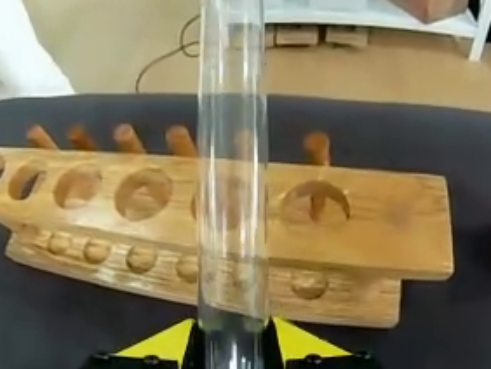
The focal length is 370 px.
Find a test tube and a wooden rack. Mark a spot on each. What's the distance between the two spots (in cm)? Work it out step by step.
Test tube: pixel (228, 133), depth ≈ 10.2 cm
Wooden rack: pixel (371, 241), depth ≈ 10.4 cm
Offset across the image ≈ 5.2 cm
Depth offset = 10.4 − 10.2 = 0.2 cm
Straight-line distance = √(offset across the image² + depth offset²) = √(5.2² + 0.2²) = 5.2 cm
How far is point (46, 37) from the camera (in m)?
2.002
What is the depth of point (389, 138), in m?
0.228
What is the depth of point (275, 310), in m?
0.171
